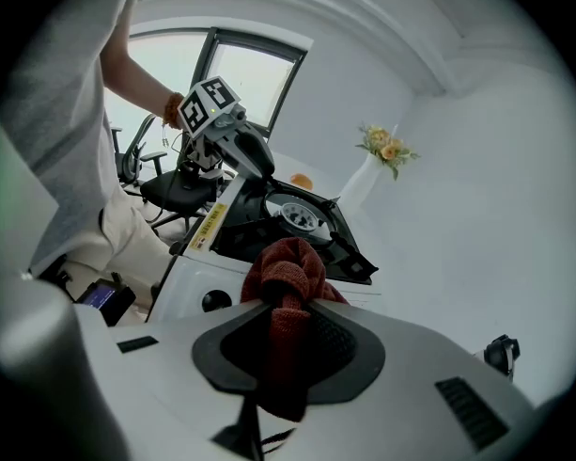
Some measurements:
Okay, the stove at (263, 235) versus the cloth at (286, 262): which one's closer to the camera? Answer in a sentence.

Looking at the stove at (263, 235) and the cloth at (286, 262), the camera sits closer to the cloth.

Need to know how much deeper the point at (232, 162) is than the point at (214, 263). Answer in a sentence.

The depth gap between the point at (214, 263) and the farther point at (232, 162) is 0.100 metres.

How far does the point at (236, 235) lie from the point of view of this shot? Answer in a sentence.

Measured from the camera, the point at (236, 235) is 0.155 metres away.

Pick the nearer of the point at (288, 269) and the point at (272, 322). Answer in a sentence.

For the point at (288, 269) versus the point at (272, 322), closer to the camera is the point at (272, 322).

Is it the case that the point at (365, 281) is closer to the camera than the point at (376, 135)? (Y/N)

Y

